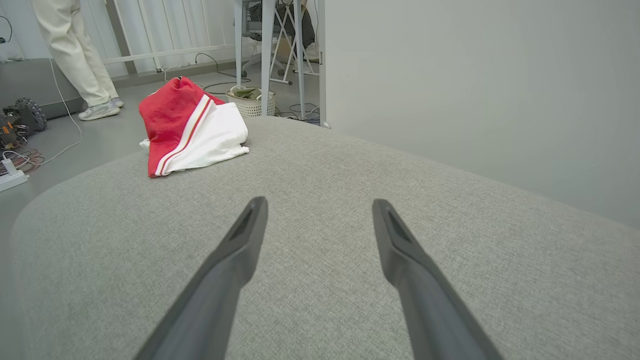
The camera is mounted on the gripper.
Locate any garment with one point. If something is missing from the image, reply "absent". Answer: 187,128
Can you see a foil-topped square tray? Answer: no
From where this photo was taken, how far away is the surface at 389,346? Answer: The surface at 389,346 sits about 17.3 centimeters away.
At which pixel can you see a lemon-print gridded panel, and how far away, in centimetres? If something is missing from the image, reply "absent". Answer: absent
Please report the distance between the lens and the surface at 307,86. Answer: Looks like 229.3 centimeters.
